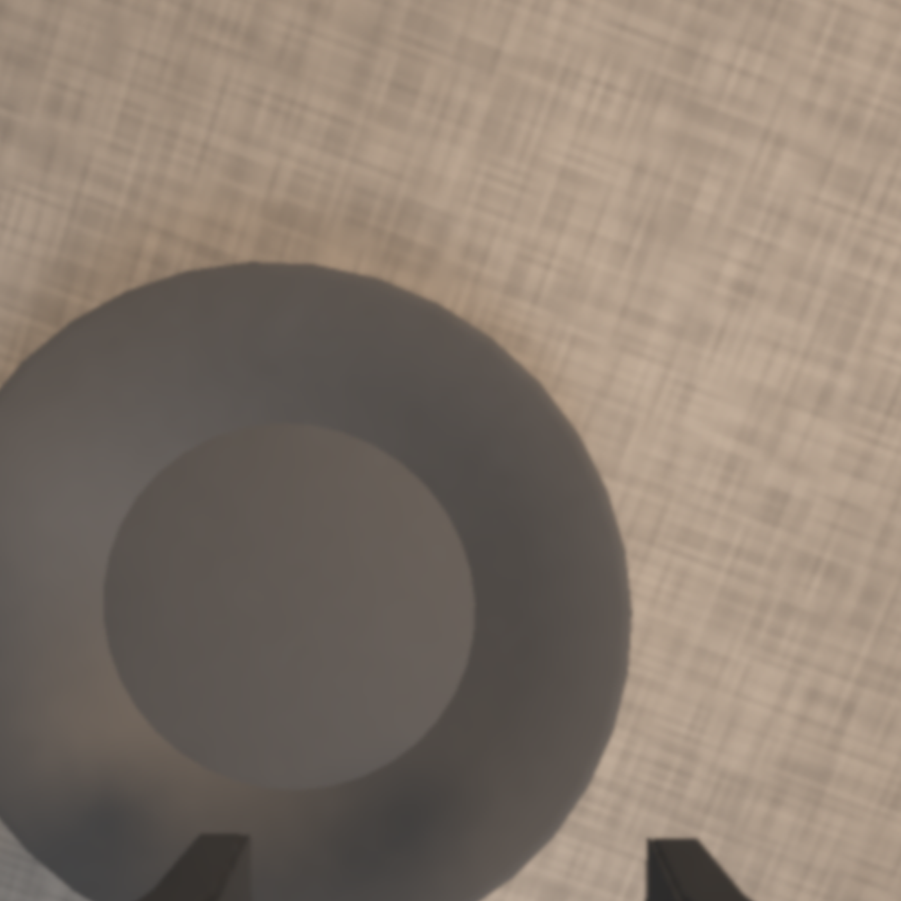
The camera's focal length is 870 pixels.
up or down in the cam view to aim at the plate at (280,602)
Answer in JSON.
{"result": "up"}
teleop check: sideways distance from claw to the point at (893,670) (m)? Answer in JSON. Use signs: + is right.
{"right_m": 0.117}
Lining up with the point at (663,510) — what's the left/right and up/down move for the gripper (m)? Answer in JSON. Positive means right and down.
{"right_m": 0.056, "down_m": -0.048}
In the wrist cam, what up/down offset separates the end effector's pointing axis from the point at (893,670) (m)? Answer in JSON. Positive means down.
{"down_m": -0.005}
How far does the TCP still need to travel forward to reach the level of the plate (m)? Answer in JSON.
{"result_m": 0.092}
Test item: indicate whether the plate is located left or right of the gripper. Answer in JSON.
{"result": "left"}
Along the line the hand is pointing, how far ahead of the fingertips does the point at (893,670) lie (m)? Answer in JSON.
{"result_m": 0.095}
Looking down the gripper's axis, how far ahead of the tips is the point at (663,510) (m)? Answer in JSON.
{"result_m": 0.095}
